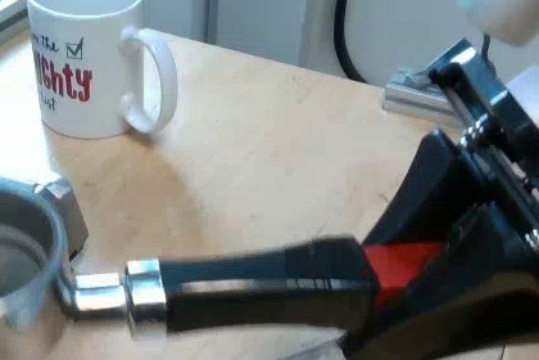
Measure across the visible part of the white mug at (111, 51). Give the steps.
True span: about 9.9 cm
Endpoints: (35, 60), (168, 45)
Apparent span = sqrt((168 - 35)^2 + (60 - 45)^2) = 134 px
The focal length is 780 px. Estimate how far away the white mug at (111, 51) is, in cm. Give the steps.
Depth = focal length * true span / apparent span = 780 * 9.9 / 134 = 57.6 cm
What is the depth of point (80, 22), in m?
0.519
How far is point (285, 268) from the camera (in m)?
0.259
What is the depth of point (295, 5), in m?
1.384
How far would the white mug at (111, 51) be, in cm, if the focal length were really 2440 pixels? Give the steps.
Depth = focal length * true span / apparent span = 2440 * 9.9 / 134 = 180.3 cm
